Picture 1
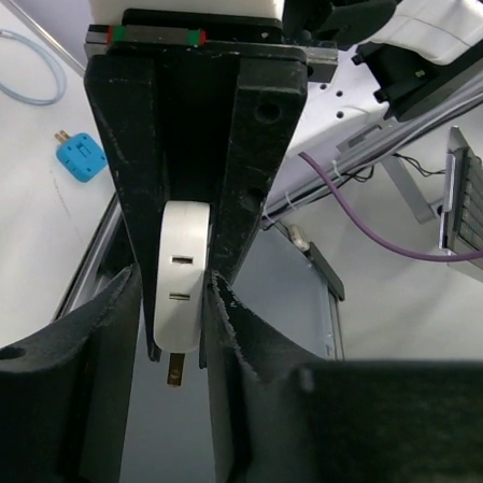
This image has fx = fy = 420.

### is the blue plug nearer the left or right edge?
Left.

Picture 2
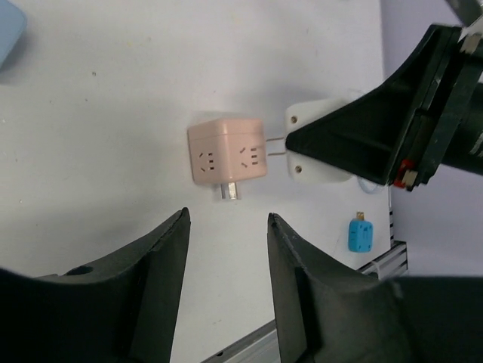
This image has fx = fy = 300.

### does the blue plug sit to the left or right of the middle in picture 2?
Right.

